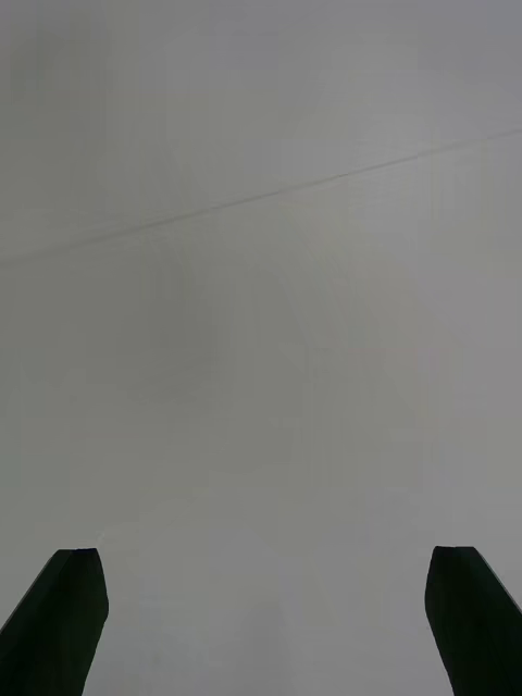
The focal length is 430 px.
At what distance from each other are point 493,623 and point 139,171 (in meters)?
0.31

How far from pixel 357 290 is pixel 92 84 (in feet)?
0.83

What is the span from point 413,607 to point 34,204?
1.172 feet

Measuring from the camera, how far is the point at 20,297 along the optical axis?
29.6 centimetres

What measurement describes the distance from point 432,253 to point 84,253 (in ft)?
0.76

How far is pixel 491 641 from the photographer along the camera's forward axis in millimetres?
80

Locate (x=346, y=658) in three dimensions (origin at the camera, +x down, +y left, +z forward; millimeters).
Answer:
(170, -50, 232)

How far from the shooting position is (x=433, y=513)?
239mm

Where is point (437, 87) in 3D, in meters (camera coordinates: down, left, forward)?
(-0.176, -0.122, 0.284)

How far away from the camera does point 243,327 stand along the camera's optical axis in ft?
0.89

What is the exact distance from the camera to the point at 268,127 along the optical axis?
29.4 centimetres

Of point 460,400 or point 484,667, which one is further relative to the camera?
point 460,400

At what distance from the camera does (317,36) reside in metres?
0.30

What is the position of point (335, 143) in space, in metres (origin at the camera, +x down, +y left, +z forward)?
(-0.139, -0.054, 0.286)

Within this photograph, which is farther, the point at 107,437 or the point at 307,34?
the point at 307,34

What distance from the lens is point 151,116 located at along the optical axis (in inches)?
12.10

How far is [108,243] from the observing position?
294 mm

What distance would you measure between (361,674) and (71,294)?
28.9cm

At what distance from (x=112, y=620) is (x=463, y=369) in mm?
256

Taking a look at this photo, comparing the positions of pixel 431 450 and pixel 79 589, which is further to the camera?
pixel 431 450

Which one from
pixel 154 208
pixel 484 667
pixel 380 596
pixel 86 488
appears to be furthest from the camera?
pixel 154 208

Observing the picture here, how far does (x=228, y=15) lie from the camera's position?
1.031 feet

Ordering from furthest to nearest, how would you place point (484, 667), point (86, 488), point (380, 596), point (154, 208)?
point (154, 208)
point (86, 488)
point (380, 596)
point (484, 667)
